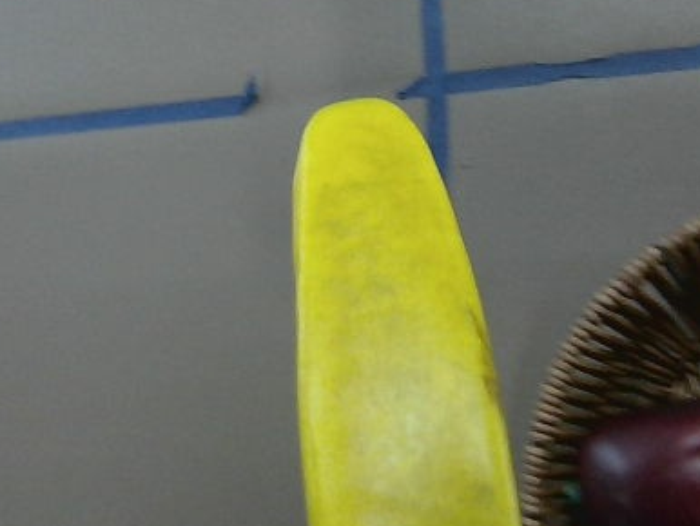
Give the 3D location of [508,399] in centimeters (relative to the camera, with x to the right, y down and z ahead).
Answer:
(6.5, 5.6, 34.9)

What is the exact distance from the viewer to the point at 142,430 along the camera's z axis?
0.393 m

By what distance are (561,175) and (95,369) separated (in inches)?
9.18

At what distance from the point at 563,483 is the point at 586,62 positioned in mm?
172

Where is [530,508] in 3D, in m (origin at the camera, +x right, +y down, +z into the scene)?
(0.063, 0.085, 0.299)

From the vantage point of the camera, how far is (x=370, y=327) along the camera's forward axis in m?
0.152

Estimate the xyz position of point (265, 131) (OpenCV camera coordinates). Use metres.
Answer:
(-0.040, -0.062, 0.390)

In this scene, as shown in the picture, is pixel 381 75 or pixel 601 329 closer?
pixel 601 329

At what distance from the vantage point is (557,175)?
351 mm

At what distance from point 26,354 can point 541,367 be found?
24.6cm

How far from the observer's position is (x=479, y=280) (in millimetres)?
357

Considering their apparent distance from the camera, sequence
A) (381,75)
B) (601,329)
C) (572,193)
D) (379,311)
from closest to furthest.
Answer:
(379,311)
(601,329)
(572,193)
(381,75)

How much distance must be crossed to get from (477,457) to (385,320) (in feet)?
0.095

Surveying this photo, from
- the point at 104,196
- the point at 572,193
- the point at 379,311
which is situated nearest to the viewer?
the point at 379,311

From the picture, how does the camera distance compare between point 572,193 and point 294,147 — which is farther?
point 294,147

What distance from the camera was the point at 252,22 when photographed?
397mm

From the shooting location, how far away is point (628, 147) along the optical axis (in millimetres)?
344

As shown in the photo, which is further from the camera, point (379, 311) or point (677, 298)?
point (677, 298)

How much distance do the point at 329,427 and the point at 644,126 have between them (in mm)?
248

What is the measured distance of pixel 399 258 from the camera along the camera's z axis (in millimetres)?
160

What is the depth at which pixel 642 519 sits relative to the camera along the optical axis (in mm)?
276

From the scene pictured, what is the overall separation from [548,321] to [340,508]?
223 millimetres

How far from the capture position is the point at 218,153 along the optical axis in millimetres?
396
